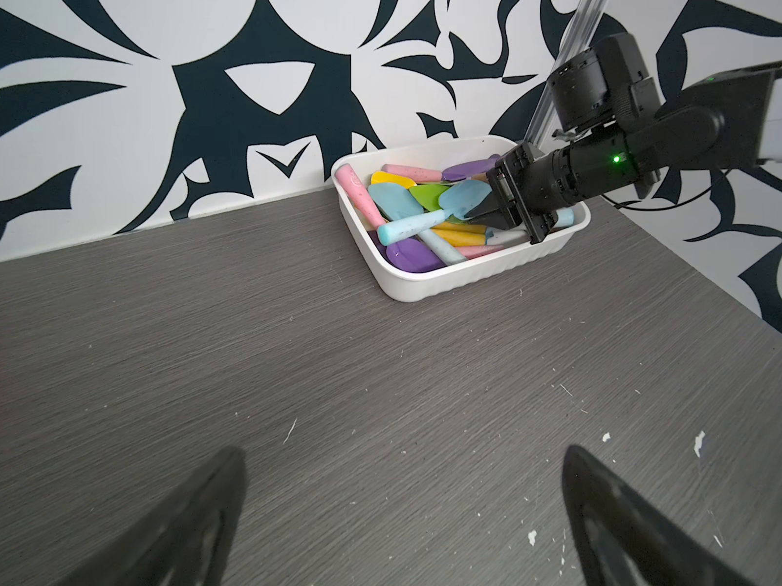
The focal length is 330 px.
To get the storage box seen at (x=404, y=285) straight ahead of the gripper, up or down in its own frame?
down
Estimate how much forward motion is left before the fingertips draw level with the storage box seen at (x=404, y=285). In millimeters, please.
285 millimeters
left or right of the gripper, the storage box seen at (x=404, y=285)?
right
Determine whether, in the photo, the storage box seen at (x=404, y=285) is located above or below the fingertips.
above
